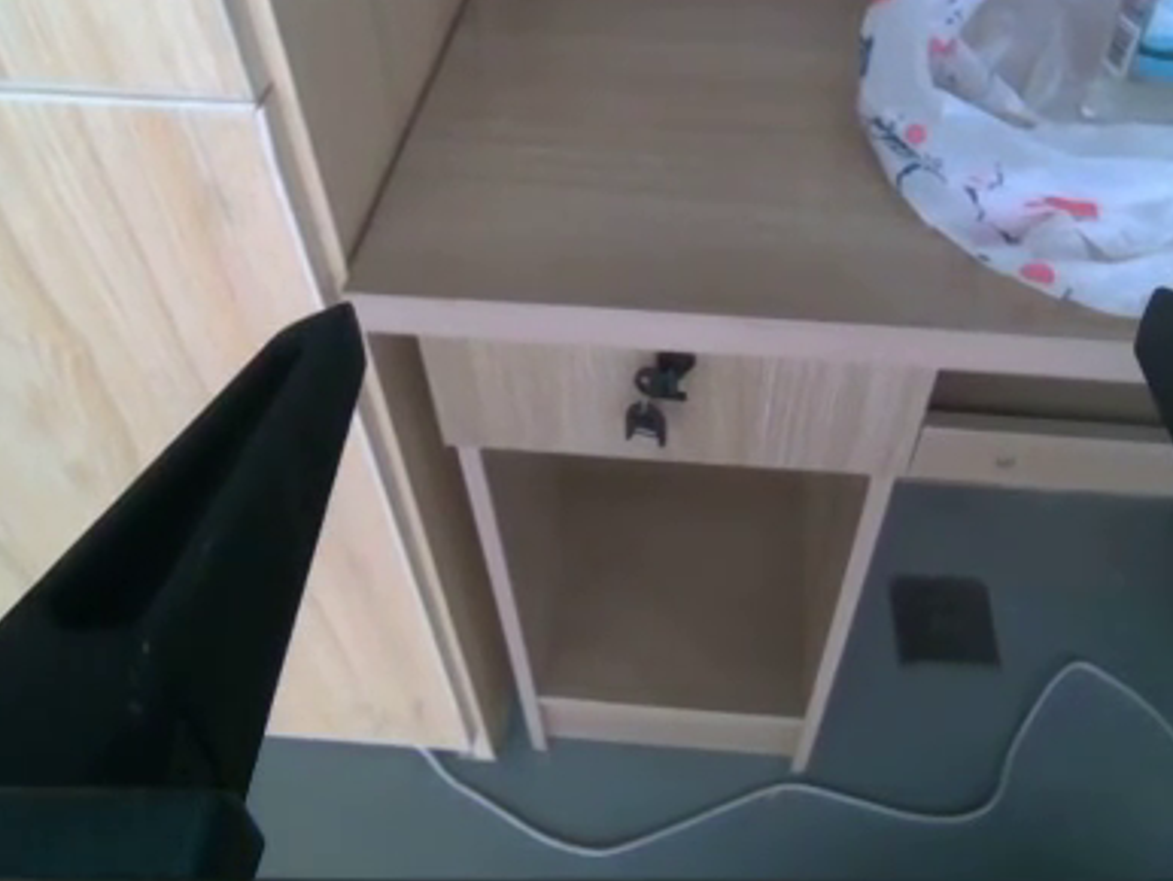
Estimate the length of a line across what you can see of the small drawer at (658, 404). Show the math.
Physical span: about 28.6 cm
Endpoints: (432, 389), (917, 423)
Span in the image = sqrt((917 - 432)^2 + (423 - 389)^2) = 486 px
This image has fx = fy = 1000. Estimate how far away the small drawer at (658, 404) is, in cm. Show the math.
Depth = focal length * physical span / span in the image = 1000 * 28.6 / 486 = 58.8 cm
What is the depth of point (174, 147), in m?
0.46
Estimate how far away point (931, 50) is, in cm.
57.2
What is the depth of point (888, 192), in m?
0.57
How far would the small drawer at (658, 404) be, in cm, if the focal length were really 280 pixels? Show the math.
Depth = focal length * physical span / span in the image = 280 * 28.6 / 486 = 16.5 cm
